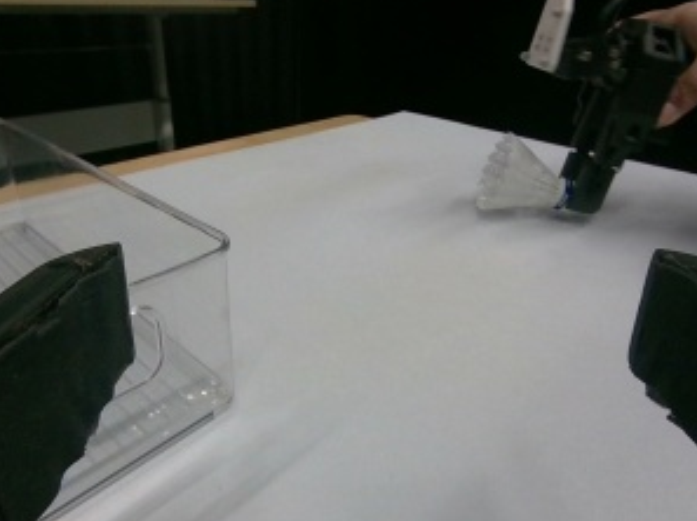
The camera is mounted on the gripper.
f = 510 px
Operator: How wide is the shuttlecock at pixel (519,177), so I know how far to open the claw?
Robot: About 55mm
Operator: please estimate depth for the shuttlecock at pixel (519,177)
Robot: About 407mm
